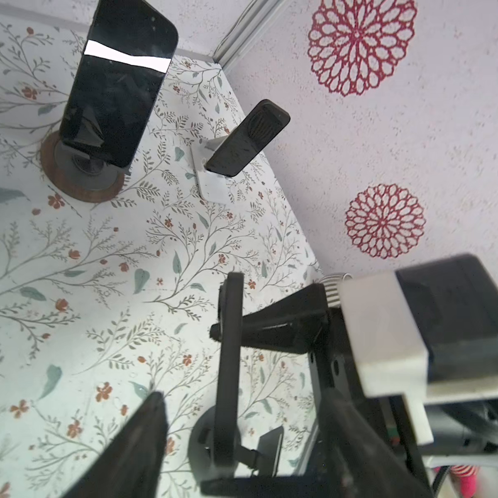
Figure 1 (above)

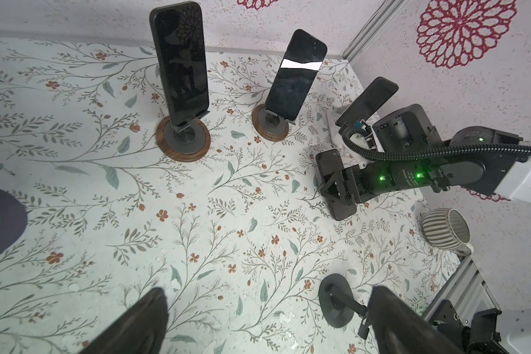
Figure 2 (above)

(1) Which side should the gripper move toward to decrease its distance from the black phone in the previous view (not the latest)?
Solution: Left.
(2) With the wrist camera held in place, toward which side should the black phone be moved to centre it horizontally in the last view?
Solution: Right.
